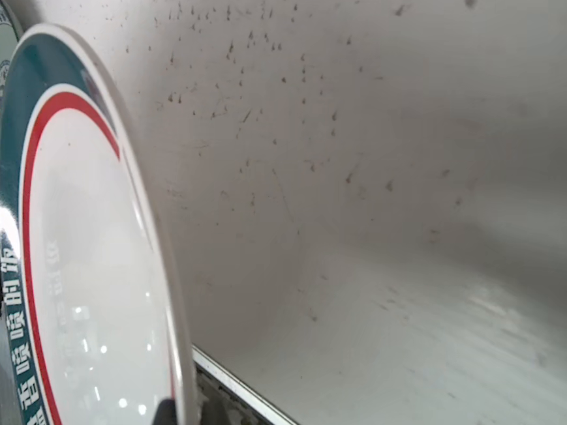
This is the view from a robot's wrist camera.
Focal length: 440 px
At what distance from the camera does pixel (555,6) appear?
The depth is 11.7 centimeters.
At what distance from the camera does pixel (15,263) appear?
The depth is 19.7 centimeters.
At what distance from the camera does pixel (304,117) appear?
The depth is 16.2 centimeters.
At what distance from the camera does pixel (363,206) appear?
The depth is 15.6 centimeters.
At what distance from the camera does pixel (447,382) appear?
The depth is 15.3 centimeters.
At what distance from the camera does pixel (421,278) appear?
The depth is 15.0 centimeters.
